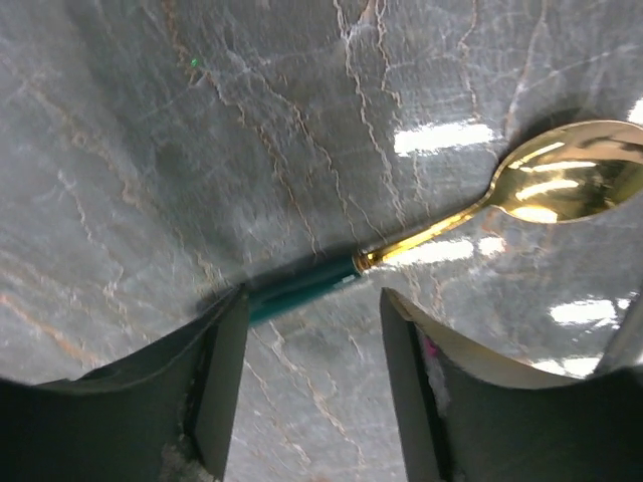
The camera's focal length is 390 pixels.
Query: What's the depth of point <247, 84> in this frame?
Result: 0.117 m
Query: Please report the distance between the lens and point <279, 368>.
Result: 0.212 m
Query: Give the depth of point <495, 167> relative to the camera.
Result: 0.137 m
Query: How far is point <504, 351> from where the picture was taken?
Result: 0.207 m
Query: Please report the distance between the lens and point <146, 161>.
Result: 0.133 m
Query: Does the camera see point <272, 389> at a greater distance than point <427, 244>?
Result: yep
Query: Determine the distance from point <504, 351> to point <272, 389>.
Result: 0.129 m
